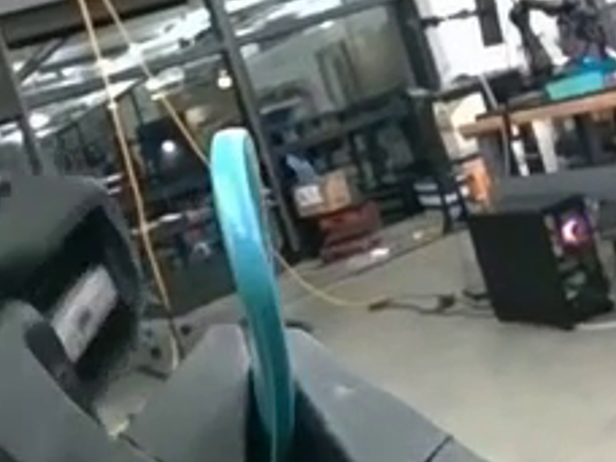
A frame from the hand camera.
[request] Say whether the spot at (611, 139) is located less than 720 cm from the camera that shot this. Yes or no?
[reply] yes
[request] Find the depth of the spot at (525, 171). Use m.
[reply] 4.069 m
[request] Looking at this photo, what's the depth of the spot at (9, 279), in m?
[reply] 0.189 m
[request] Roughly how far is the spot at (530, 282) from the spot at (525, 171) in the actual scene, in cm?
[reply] 69.8 cm
